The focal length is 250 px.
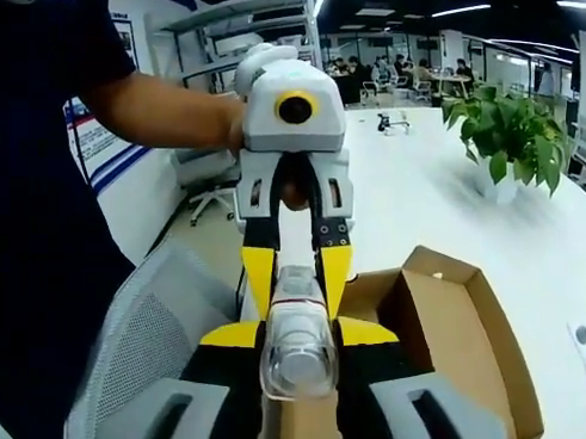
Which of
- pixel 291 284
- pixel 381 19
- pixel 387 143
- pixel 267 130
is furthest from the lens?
pixel 381 19

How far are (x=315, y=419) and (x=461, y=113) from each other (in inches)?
27.47

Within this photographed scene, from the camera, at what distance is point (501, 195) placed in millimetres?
490

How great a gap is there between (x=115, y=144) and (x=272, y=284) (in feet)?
6.116

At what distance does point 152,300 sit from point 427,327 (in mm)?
346

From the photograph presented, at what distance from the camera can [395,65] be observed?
4.835 metres

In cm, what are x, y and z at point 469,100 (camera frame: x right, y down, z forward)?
(46.1, -30.6, 48.2)

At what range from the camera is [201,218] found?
216.7cm

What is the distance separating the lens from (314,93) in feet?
0.481

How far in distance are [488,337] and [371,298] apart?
7.79 inches

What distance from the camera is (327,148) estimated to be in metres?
0.186

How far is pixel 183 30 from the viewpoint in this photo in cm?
194.8

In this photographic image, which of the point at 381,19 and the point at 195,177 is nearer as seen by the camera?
the point at 195,177

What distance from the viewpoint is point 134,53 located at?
1.443 meters

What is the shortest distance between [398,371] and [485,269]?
450 millimetres

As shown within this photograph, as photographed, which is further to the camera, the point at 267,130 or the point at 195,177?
the point at 195,177

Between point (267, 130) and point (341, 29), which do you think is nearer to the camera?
point (267, 130)

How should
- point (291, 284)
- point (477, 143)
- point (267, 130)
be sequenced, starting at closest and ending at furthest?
point (291, 284), point (267, 130), point (477, 143)

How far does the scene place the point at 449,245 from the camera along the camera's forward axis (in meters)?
0.439

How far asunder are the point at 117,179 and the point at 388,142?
5.663ft

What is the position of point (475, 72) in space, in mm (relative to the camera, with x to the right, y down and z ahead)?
(4572, -3649, 4225)

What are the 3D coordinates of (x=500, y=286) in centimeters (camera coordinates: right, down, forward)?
(36.9, 12.5, 32.3)

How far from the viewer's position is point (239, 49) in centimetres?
303.7
